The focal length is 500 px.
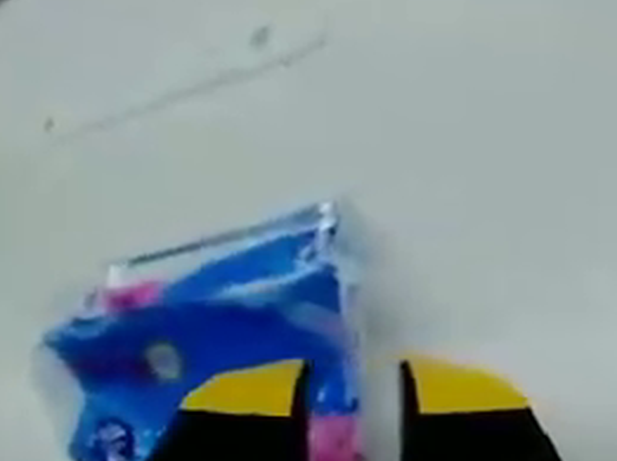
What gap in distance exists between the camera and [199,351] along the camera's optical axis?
175 mm

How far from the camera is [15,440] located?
21.1 centimetres

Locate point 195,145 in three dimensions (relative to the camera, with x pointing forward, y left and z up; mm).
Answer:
(281, 66, 48)

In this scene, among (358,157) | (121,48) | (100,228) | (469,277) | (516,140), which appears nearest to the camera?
(469,277)

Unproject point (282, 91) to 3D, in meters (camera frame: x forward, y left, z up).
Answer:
(0.279, 0.015, 0.079)

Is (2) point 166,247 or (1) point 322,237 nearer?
(1) point 322,237

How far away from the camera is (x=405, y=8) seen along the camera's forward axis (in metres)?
0.279

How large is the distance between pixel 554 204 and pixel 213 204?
15.9 cm

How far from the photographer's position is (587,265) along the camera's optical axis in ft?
0.515

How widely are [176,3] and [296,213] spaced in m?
0.310

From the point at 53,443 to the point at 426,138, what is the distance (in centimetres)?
22.8

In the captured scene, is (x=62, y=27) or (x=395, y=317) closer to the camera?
(x=395, y=317)

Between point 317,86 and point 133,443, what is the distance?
0.202 meters

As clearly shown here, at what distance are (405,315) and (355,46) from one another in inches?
6.67

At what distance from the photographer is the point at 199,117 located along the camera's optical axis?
29.7 cm

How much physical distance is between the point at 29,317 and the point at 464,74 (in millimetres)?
273

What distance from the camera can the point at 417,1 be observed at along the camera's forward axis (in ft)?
0.915

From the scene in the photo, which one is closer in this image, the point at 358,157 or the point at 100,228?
the point at 358,157

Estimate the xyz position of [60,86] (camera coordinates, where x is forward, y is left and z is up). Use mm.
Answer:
(424, 240, 128)

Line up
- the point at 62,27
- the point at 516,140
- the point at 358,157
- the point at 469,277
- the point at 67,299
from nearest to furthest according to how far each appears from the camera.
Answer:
the point at 469,277 → the point at 516,140 → the point at 358,157 → the point at 67,299 → the point at 62,27

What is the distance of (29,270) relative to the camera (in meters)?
0.280

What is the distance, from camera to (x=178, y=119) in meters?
0.305

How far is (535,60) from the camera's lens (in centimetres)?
21.6
